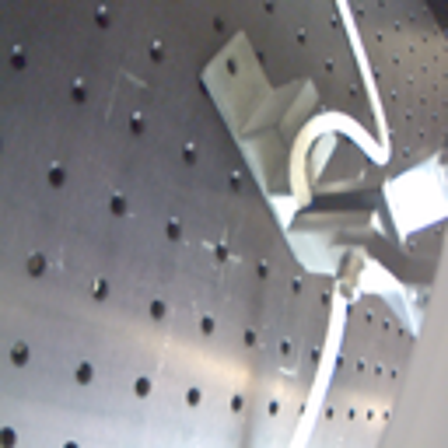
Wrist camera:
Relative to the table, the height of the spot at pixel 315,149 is 27 millimeters.
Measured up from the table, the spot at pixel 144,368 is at 0 millimeters.
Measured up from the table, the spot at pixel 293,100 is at 26 millimeters.
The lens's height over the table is 133 millimeters.
